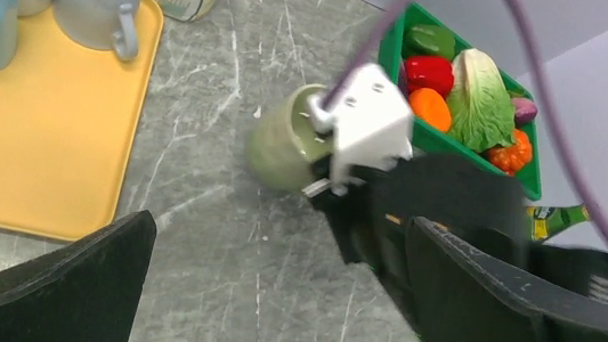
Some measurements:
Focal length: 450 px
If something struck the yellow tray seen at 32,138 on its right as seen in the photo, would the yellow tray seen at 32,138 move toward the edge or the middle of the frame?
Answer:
The edge
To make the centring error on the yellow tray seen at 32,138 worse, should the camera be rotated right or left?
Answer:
Right
